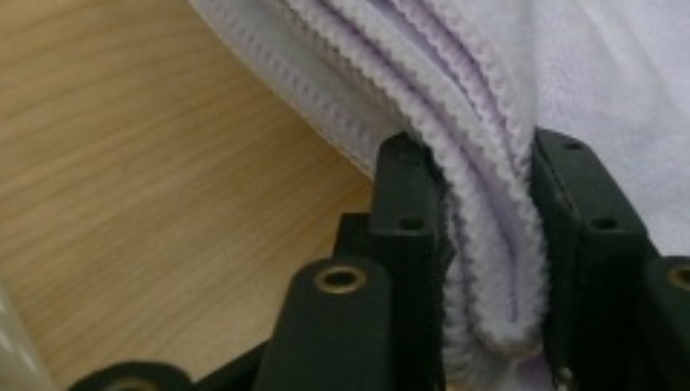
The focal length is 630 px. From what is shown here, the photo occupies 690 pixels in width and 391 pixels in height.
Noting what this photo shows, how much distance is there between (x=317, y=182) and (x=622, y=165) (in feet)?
0.304

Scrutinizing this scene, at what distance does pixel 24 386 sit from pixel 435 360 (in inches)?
3.29

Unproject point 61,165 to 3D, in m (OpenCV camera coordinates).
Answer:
(-0.076, -0.009, 0.178)

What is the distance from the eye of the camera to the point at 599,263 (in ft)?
0.241

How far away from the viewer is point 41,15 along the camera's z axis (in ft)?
0.656

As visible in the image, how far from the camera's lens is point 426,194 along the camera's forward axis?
8.3 cm

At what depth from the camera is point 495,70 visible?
0.090 meters

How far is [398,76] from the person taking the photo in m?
0.090

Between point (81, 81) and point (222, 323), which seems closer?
point (222, 323)

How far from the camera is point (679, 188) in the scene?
0.368ft

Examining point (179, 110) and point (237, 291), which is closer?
point (237, 291)

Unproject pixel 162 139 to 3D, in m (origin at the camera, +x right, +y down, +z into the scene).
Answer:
(-0.051, -0.016, 0.184)

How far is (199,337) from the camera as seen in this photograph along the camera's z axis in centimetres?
16.0

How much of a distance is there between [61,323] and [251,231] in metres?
0.049

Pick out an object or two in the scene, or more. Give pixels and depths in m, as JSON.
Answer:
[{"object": "layered hem", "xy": [490, 265], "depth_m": 0.088}]

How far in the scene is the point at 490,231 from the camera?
88mm

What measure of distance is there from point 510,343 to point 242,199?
106mm

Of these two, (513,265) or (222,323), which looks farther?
(222,323)
